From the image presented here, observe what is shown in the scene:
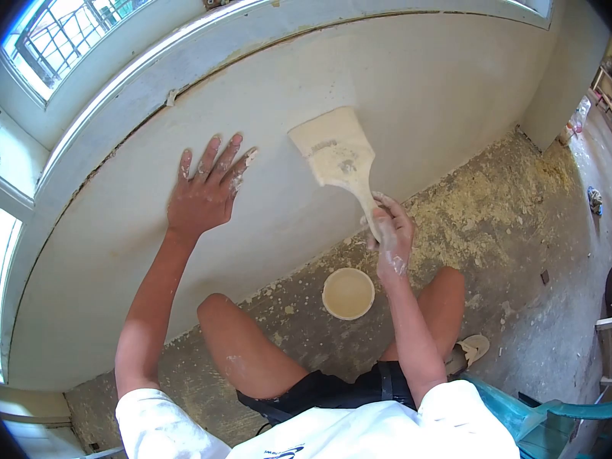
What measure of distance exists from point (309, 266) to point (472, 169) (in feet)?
2.743

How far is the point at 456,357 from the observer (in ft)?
1.947

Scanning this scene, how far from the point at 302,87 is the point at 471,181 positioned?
0.908m

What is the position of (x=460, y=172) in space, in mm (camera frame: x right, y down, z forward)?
(672, -253, 843)

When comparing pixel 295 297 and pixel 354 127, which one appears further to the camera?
pixel 295 297

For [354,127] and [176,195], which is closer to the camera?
[176,195]

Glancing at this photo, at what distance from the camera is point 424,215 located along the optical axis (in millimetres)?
811

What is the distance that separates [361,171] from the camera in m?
0.318

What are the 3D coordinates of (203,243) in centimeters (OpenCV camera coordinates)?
(-26.1, 3.4, 56.2)

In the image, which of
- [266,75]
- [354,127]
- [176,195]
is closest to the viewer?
[266,75]

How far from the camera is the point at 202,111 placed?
219 mm

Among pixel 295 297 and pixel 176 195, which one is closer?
pixel 176 195

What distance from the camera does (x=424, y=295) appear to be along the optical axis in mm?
515

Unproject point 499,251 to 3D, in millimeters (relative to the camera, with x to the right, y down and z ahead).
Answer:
(776, 86, 705)

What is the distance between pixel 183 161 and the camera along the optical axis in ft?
0.812

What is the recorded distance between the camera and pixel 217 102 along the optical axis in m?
0.220

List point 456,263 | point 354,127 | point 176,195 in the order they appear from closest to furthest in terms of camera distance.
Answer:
point 176,195 < point 354,127 < point 456,263

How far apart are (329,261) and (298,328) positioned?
0.265 meters

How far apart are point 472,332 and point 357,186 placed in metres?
0.749

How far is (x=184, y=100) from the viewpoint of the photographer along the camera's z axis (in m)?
0.193

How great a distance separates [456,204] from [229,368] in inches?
37.12

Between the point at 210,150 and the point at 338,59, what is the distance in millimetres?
198

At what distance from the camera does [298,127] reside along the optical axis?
30.3 cm
